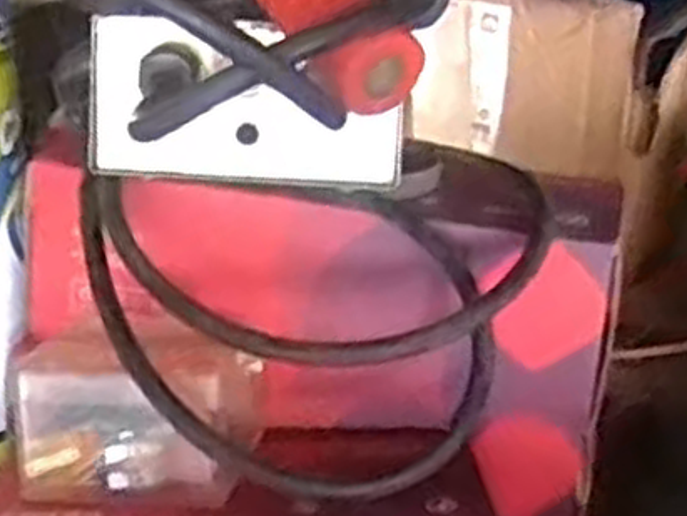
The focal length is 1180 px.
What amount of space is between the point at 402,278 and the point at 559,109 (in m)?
0.321

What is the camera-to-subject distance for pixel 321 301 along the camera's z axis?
1.490ft

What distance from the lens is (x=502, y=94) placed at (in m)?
0.739

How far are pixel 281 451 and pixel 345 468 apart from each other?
25 mm

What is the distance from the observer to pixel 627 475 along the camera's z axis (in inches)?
29.88

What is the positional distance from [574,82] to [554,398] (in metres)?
0.317

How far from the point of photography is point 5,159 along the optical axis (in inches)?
18.51

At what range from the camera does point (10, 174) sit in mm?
472

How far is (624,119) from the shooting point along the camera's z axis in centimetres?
70.2

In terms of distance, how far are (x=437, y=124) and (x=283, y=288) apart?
34.5cm

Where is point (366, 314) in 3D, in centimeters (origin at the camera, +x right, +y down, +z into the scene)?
(0.9, 2.2, 44.9)

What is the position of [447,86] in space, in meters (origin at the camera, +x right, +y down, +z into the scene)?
(0.067, -0.112, 0.759)

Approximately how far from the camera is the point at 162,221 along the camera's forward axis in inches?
18.08

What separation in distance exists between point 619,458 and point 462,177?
0.357m

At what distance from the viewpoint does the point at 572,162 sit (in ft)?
2.417

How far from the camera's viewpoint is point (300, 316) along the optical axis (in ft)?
1.495

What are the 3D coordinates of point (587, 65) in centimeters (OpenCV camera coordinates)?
(14.6, -11.5, 69.8)
